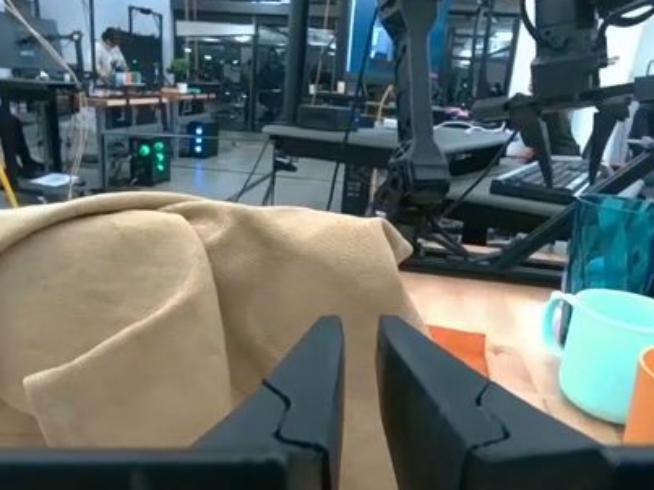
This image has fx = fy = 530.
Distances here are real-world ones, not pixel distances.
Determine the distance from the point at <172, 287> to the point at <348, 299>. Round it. roughly 7cm
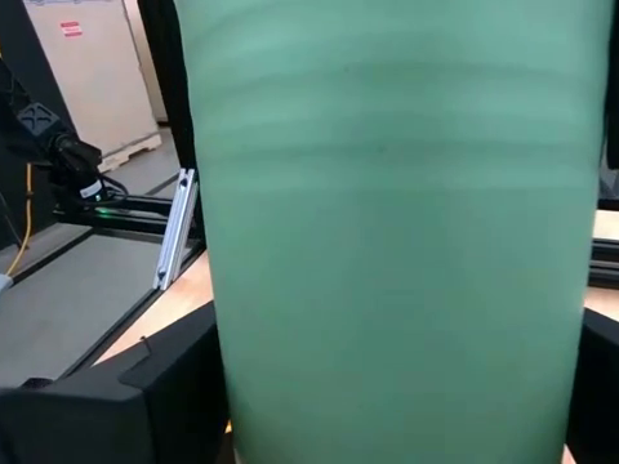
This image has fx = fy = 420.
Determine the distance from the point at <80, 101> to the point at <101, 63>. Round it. roughly 31cm
